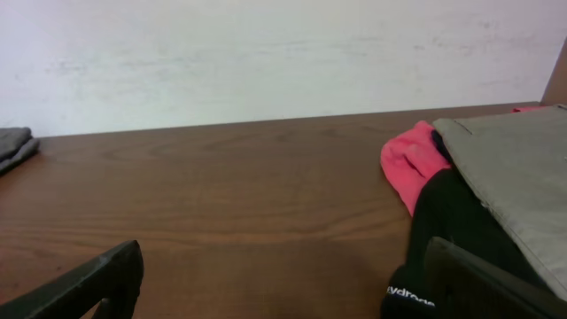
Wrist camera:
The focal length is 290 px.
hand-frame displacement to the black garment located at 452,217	right 185 mm, then down 116 mm, then forward 185 mm
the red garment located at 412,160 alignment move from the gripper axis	right 192 mm, then down 108 mm
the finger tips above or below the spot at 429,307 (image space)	above
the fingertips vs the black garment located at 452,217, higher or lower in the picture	lower
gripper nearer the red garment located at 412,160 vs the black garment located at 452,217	the black garment
